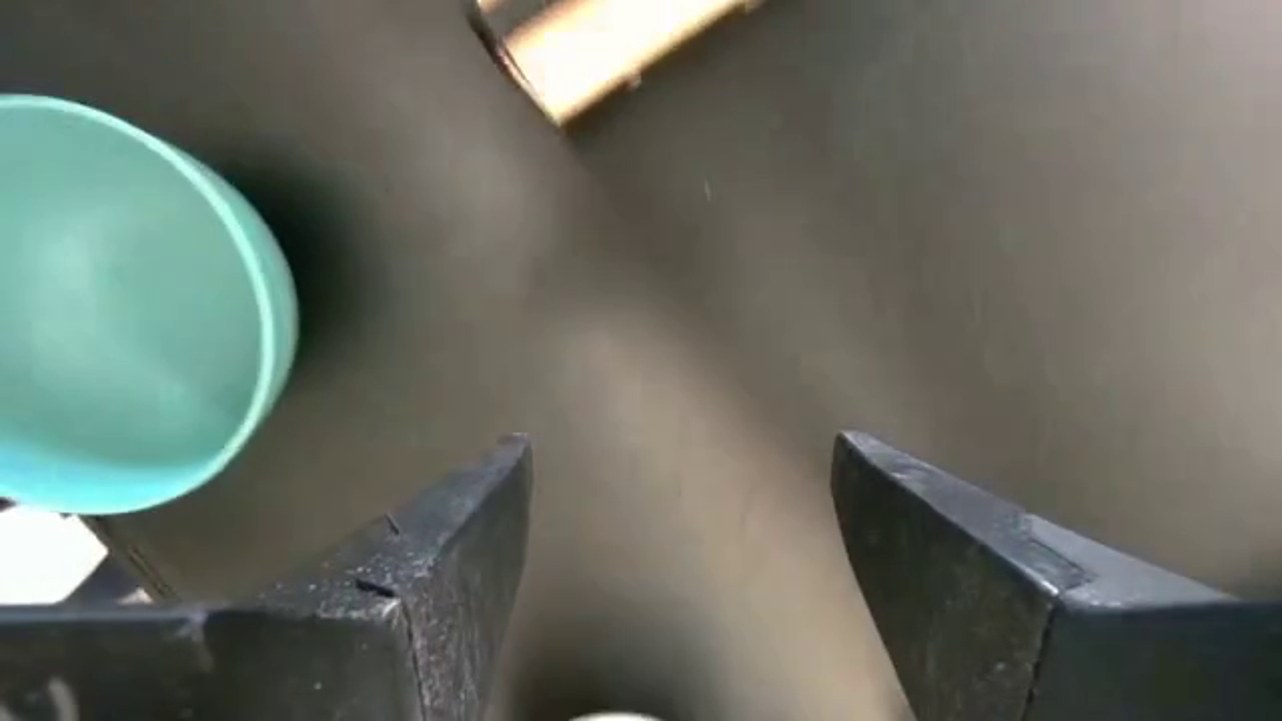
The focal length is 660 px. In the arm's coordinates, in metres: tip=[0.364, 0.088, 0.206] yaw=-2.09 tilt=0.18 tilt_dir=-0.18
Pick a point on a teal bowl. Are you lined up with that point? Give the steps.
Teal bowl: pixel (149, 307)
Where the gripper would land: (688, 323)
Gap right in the image ≈ -0.237 m
Gap up in the image ≈ 0.008 m
Image right, in the arm's axes = (cos(yaw), sin(yaw)) = (cos(-2.09), sin(-2.09)) = (-0.496, -0.868)
Image up, in the arm's axes = (-sin(yaw), cos(yaw)) = (0.868, -0.496)
Move = gap right × image right + gap up × image up = -0.237 × (-0.496, -0.868) + 0.008 × (0.868, -0.496) = (0.124, 0.202) m
Target = tip + move = (0.364, 0.088) + (0.124, 0.202) = (0.488, 0.290) m
Length of the move = √(0.124² + 0.202²) = 0.237 m
Lined up (within 0.02 m)? 0.237 ≥ 0.02, so no
